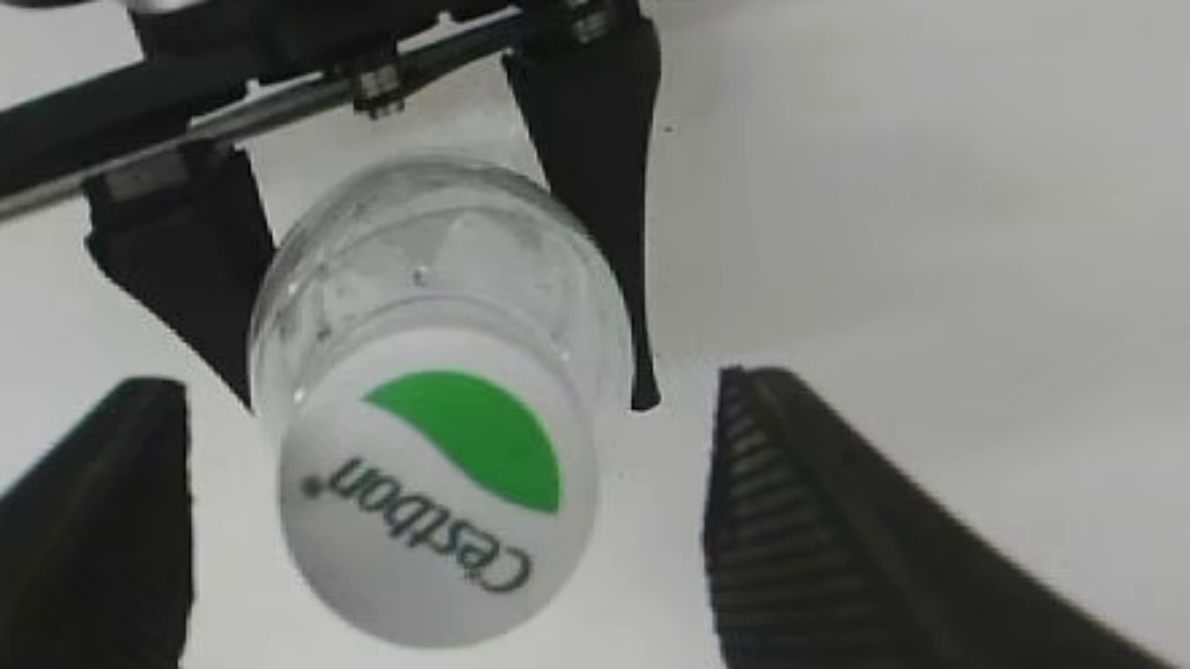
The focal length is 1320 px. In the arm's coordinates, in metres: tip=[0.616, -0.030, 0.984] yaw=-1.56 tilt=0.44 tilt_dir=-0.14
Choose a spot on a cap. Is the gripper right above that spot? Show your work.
Cap: pixel (438, 503)
Where the gripper would land: (449, 455)
Offset right in the picture ≈ -0.001 m
Offset up in the picture ≈ -0.005 m
Picture right, in the arm's axes = (cos(yaw), sin(yaw)) = (cos(-1.56), sin(-1.56)) = (0.011, -1.000)
Picture up, in the arm's axes = (-sin(yaw), cos(yaw)) = (1.000, 0.011)
Move = offset right · picture right + offset up · picture up = -0.001 · (0.011, -1.000) + (-0.005) · (1.000, 0.011) = (-0.005, 0.001) m
Target = tip + move = (0.616, -0.030) + (-0.005, 0.001) = (0.611, -0.029) m
Length of the move = √((-0.005)² + 0.001²) = 0.005 m
Lined up (within 0.02 m)? 0.005 < 0.02, so yes
